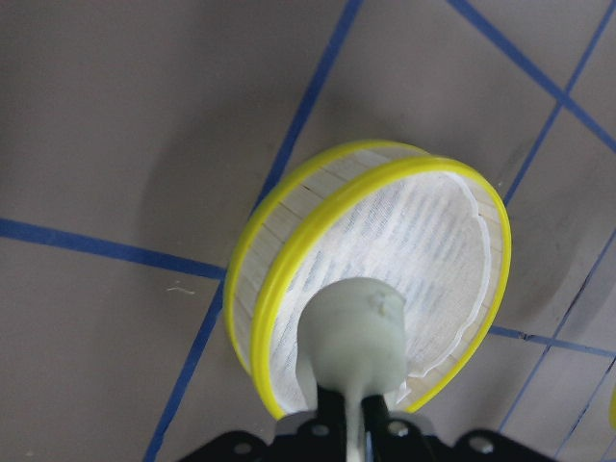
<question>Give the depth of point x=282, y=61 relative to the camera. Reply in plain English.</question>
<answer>The distance from the camera to point x=282, y=61 is 27.0 cm.</answer>
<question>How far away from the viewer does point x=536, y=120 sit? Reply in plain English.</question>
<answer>In camera coordinates, point x=536, y=120 has a depth of 40.6 cm.</answer>
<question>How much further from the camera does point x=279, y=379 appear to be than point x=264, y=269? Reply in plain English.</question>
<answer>Seen from the camera, point x=279, y=379 lies further off than point x=264, y=269 by about 4.2 cm.</answer>
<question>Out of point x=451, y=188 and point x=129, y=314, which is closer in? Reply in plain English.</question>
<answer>For point x=451, y=188 versus point x=129, y=314, closer to the camera is point x=129, y=314.</answer>
